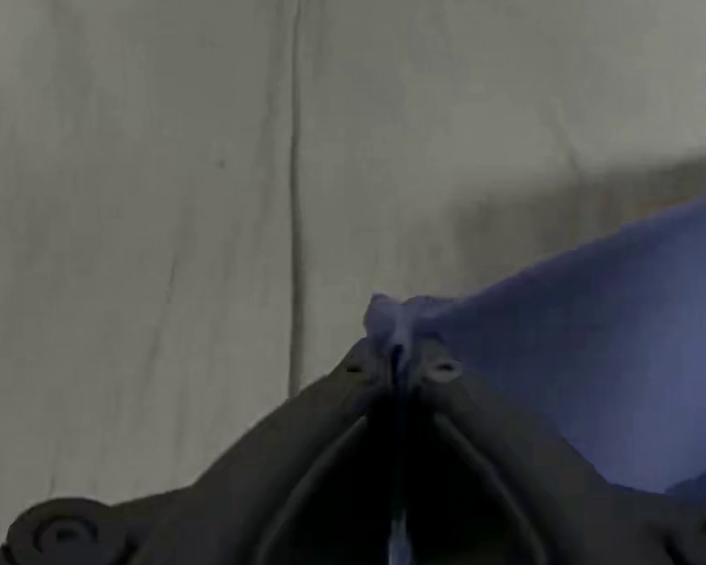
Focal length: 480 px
Seen from the camera, the point at 170,380 lies at a depth of 198 millimetres.
The range from the camera to the point at 226,23 is 256 millimetres.
From the point at 602,340 to the point at 420,209 it is 105 millimetres.
Of the pair the point at 592,178 and the point at 602,340, the one farther out is the point at 592,178.
In the real scene, the point at 226,23 and the point at 556,45 are separated by 216 millimetres, point to point.
